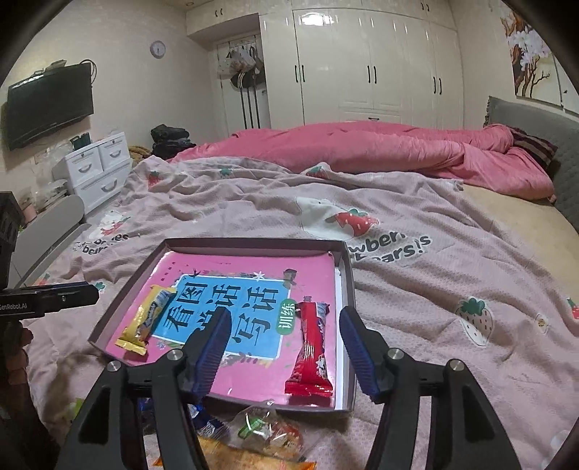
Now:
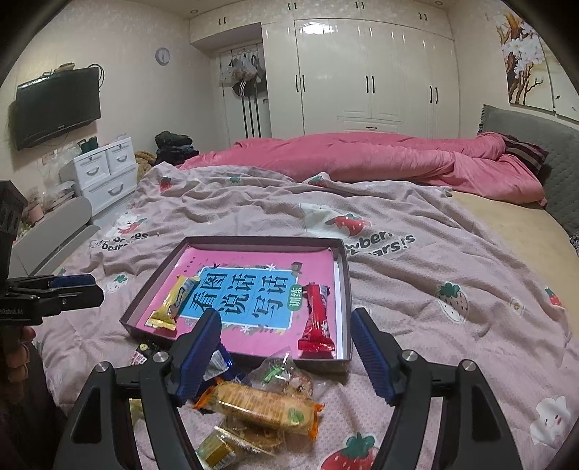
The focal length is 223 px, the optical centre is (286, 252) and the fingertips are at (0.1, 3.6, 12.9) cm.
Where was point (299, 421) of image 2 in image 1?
out of view
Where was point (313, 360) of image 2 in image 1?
[303, 411]
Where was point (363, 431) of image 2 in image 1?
out of view
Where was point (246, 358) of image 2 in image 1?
[220, 402]
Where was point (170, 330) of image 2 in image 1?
[139, 355]
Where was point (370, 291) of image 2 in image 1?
[379, 308]
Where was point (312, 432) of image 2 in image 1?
out of view
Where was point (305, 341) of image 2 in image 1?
[294, 383]
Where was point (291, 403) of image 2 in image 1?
[271, 467]
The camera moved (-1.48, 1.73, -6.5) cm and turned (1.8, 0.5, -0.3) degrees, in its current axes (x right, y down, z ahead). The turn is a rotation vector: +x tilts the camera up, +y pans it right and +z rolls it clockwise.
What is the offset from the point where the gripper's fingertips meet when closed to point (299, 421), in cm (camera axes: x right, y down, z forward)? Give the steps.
In image 1: out of view, so can't triangulate
Depth by eye ≈ 13.0 cm
Right of the camera ≈ 1.0 cm
Down from the camera ≈ 12.5 cm
Offset = (right, down, depth) - fingertips = (1.0, 12.5, 13.0) - (0.1, 3.6, 12.9) = (0.9, 8.9, 0.1) cm
Between the fingers? no
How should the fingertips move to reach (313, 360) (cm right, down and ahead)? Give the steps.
In image 1: (303, 411)
Lens distortion: too large to triangulate
Depth by eye ≈ 19.4 cm
Right of the camera ≈ 2.5 cm
Down from the camera ≈ 10.3 cm
Offset = (right, down, depth) - fingertips = (2.5, 10.3, 19.4) - (0.1, 3.6, 12.9) = (2.4, 6.7, 6.5) cm
Between the fingers? no
